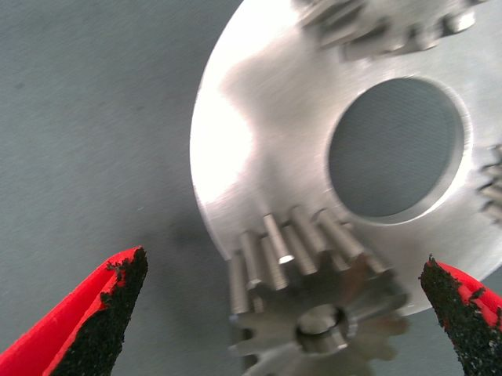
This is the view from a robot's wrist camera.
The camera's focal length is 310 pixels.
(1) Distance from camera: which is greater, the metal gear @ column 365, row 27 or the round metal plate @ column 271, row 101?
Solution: the round metal plate
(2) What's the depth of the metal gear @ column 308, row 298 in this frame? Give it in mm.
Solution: 80 mm
